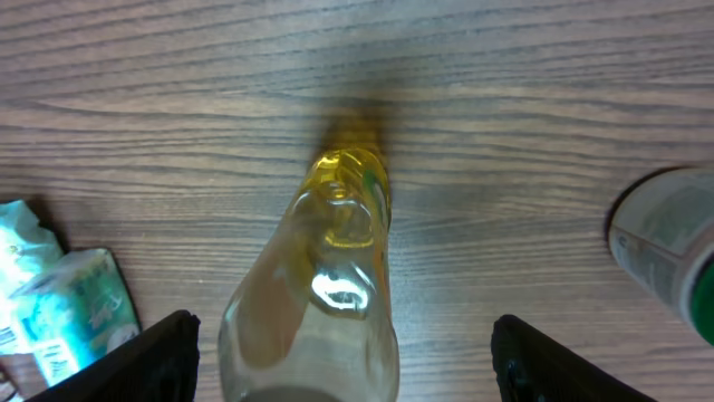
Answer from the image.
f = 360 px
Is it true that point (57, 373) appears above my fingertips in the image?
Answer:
no
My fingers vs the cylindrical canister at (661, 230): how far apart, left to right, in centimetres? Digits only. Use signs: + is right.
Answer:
14.1
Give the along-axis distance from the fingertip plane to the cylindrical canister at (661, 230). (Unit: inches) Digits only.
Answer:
2.9
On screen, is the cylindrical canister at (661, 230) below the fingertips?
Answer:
no
